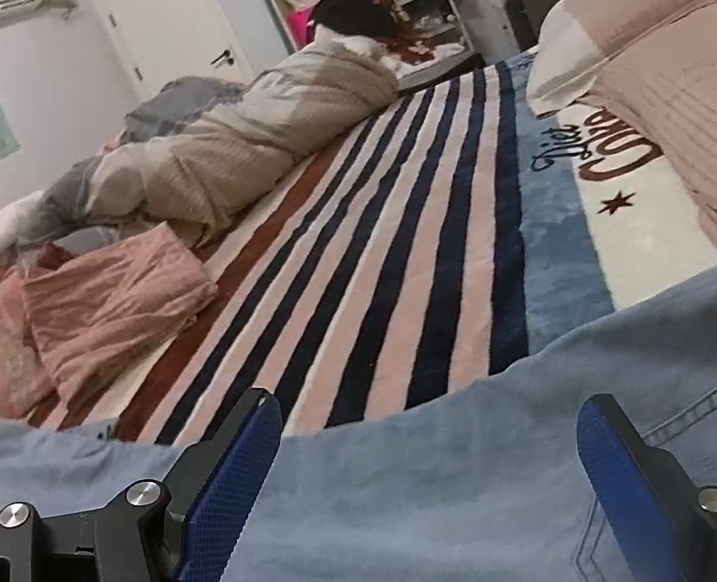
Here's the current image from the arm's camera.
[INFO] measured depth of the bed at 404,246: 22.0 inches.
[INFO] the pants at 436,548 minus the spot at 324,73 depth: -35.0 inches.
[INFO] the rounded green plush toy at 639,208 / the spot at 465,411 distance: Not in frame.
